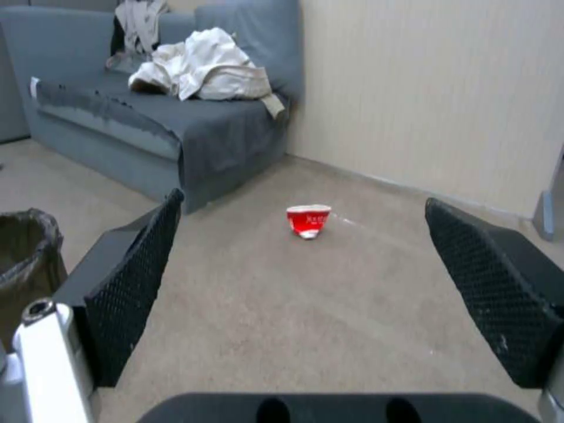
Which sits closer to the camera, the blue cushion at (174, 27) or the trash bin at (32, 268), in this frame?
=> the trash bin
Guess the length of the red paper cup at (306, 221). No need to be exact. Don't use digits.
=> thirteen centimetres
